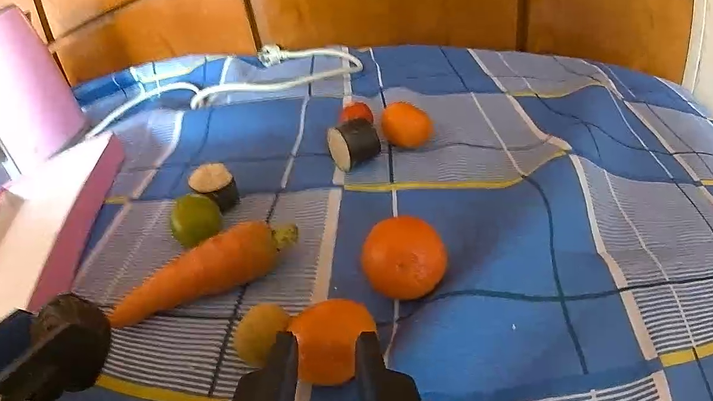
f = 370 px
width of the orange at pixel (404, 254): 3.7 cm
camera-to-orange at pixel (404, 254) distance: 15.7 cm
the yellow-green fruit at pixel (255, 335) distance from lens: 14.8 cm
